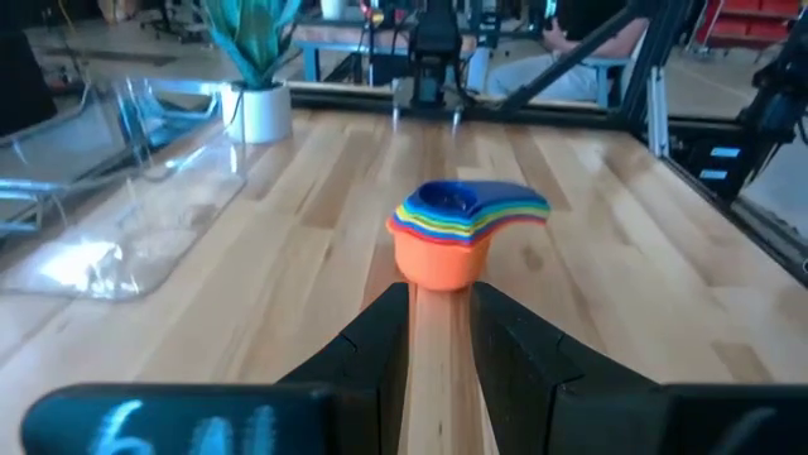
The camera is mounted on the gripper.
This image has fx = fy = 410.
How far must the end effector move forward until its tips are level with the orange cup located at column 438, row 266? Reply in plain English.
Measured along the approach axis, the fingertips are short of the orange cup located at column 438, row 266 by 7.7in.
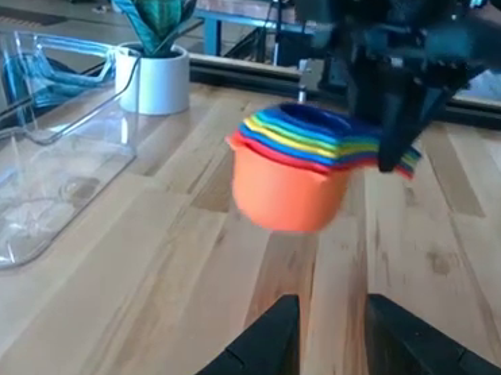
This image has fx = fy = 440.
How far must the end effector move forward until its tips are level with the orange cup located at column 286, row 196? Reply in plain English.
Measured along the approach axis, the fingertips are short of the orange cup located at column 286, row 196 by 7.2in.
